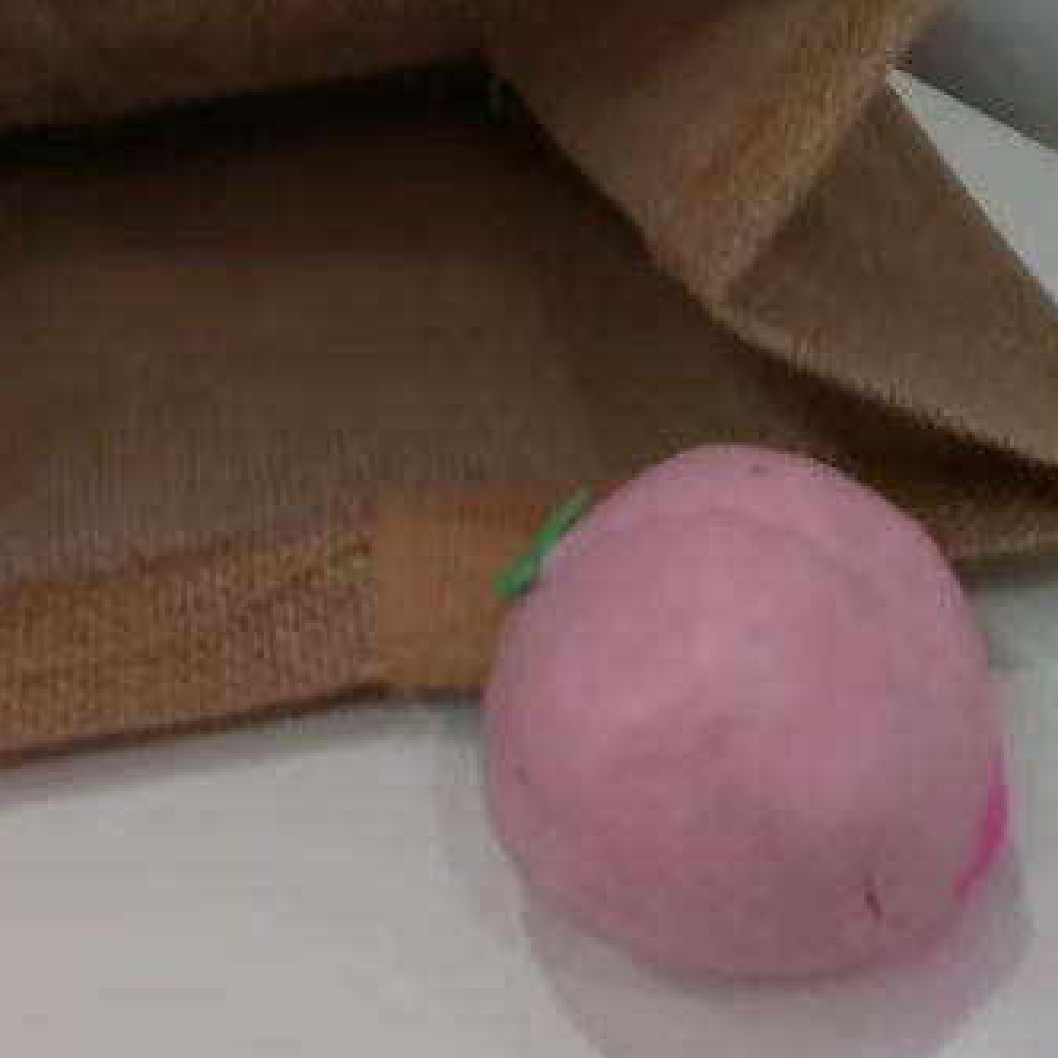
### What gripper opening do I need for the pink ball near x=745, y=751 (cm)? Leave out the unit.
6.0

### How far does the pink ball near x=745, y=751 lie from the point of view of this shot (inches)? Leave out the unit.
8.3

